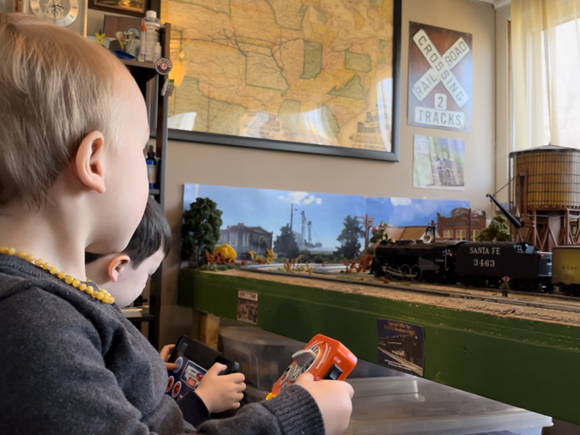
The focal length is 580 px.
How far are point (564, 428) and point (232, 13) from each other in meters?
2.01

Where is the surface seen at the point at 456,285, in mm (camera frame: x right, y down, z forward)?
(372, 152, 1315)

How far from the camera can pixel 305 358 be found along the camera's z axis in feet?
2.80

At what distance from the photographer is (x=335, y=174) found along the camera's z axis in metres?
2.80

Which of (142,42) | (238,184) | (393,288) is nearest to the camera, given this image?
(393,288)

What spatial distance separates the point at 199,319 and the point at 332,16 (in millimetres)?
1615

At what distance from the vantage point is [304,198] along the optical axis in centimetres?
272

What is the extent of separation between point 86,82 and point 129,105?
6 centimetres

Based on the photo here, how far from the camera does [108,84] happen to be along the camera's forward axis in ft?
1.89

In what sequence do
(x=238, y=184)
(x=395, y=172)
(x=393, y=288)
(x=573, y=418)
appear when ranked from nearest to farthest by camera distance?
1. (x=573, y=418)
2. (x=393, y=288)
3. (x=238, y=184)
4. (x=395, y=172)

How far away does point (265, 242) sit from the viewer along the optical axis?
2602mm

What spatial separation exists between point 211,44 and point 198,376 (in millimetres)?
1721

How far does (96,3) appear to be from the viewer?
2.24 m

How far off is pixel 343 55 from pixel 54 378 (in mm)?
2596

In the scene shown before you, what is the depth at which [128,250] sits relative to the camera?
3.91 feet

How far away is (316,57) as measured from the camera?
109 inches

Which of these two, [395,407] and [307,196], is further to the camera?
[307,196]

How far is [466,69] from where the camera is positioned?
3261 millimetres

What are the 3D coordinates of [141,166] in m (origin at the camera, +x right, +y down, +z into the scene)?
(-0.17, -0.06, 0.63)

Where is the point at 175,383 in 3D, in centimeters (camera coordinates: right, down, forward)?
(-24, 35, 120)

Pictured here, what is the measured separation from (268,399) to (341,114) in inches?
88.7

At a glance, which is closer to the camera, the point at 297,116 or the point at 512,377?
the point at 512,377

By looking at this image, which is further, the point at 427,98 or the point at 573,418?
the point at 427,98
